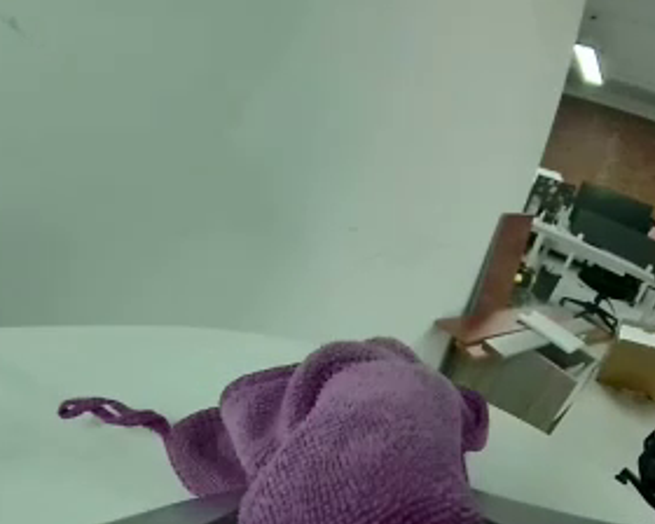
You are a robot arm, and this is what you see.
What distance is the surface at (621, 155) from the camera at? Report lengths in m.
I'd estimate 4.051 m.
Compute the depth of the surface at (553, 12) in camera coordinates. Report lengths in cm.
The camera is 75.3 cm from the surface at (553, 12).
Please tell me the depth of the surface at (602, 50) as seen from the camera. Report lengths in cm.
It's roughly 315.2 cm from the lens.
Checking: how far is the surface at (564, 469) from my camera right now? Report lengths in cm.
The surface at (564, 469) sits about 13.6 cm away.
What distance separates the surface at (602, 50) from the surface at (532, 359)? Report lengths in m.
They're about 4.338 m apart.
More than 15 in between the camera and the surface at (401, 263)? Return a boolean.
true
